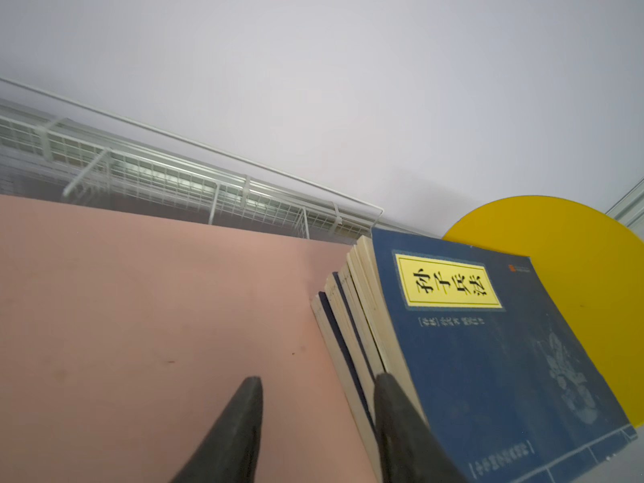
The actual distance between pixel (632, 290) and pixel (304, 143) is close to 30.9 centimetres.
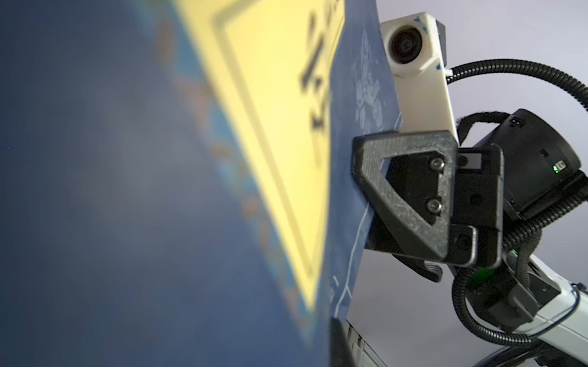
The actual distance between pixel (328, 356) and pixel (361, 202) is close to 7.3 centimetres.
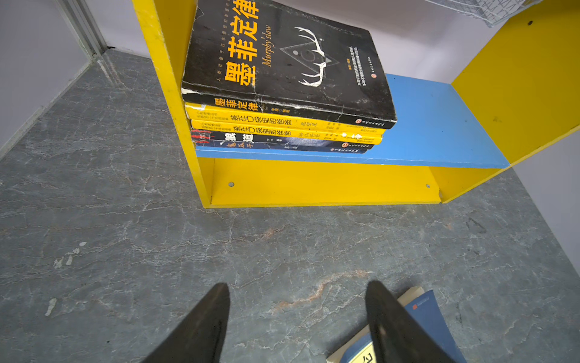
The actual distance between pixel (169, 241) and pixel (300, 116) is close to 26.2 centimetres.
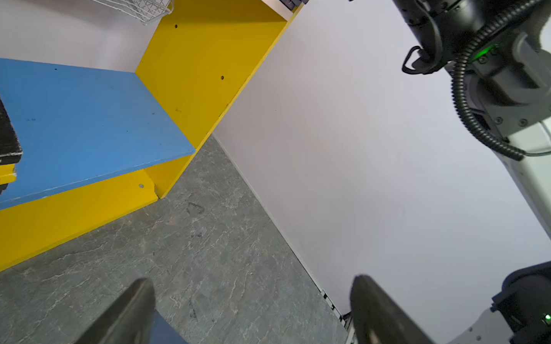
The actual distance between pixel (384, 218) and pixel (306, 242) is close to 21.1 centimetres.
